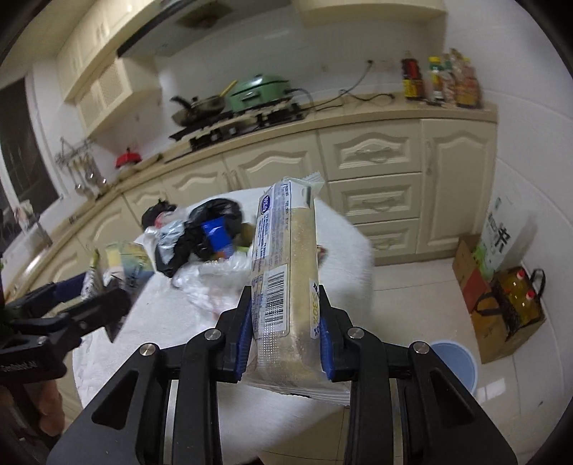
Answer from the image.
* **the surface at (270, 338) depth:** 87 mm
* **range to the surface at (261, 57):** 1007 mm
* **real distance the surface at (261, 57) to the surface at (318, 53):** 339 mm
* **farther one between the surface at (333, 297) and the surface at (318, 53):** the surface at (318, 53)
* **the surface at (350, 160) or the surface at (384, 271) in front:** the surface at (350, 160)
